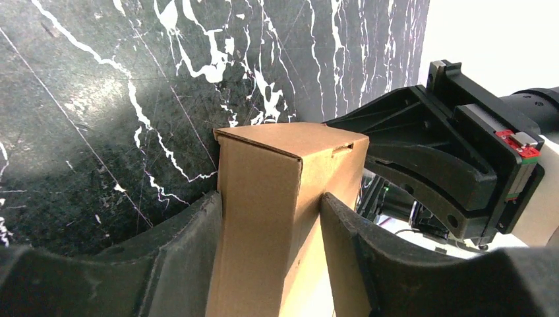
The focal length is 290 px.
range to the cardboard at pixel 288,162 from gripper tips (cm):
3.9
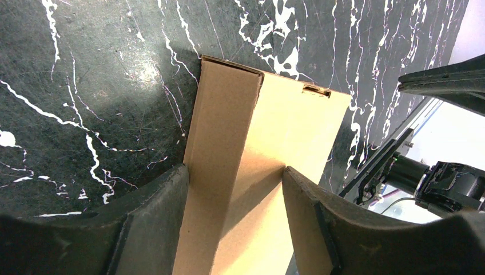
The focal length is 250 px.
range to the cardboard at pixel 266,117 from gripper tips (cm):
4.8
